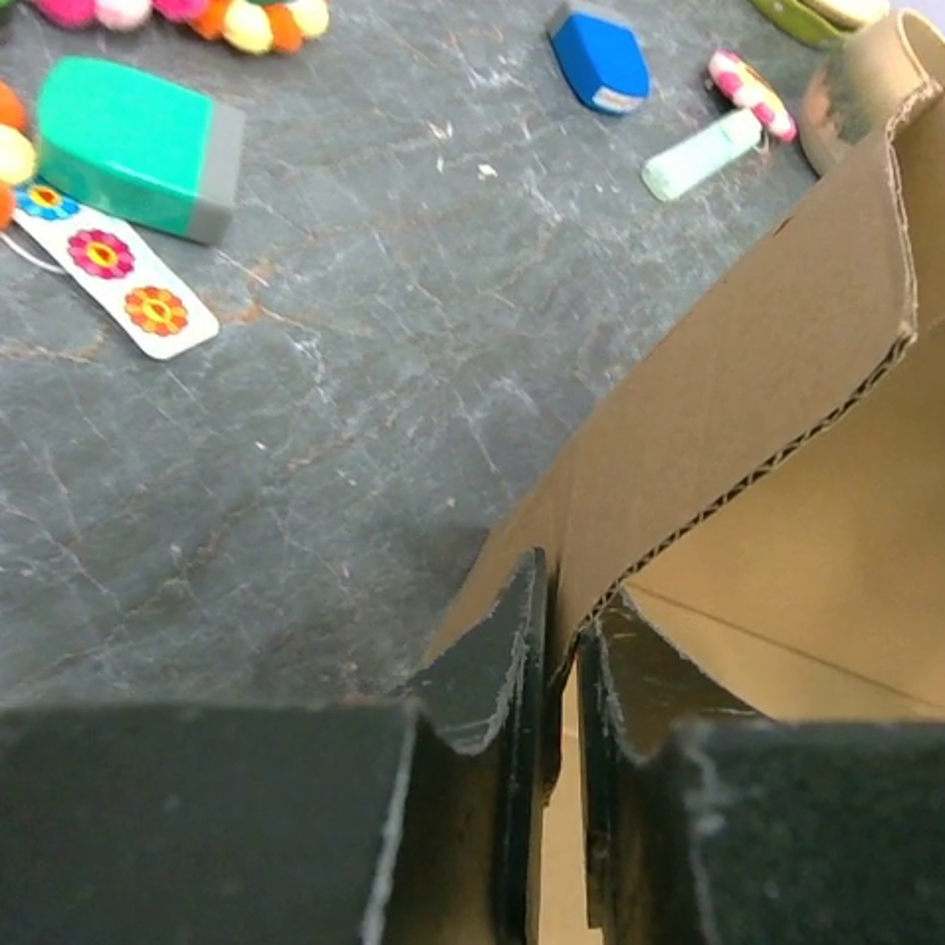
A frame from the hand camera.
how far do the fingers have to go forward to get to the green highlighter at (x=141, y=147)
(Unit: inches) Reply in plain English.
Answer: Along the tool axis, the green highlighter at (x=141, y=147) sits beyond the tool tip by 5.1in.
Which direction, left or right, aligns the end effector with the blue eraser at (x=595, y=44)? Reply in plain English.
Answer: With respect to the fingers, the blue eraser at (x=595, y=44) is located on the right.
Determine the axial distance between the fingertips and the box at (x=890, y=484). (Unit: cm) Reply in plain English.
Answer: The fingertips would come level with the box at (x=890, y=484) after a forward move of 7.3cm.
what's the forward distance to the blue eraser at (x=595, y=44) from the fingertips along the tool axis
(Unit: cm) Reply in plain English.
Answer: The approach depth from the fingertips to the blue eraser at (x=595, y=44) is about 32.2cm.
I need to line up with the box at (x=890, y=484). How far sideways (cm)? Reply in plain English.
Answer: The left/right displacement of the box at (x=890, y=484) relative to the tool tip is 10.2cm to the right.
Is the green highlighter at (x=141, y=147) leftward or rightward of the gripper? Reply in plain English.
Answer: To bring the tool in line with the green highlighter at (x=141, y=147), nudge it left.
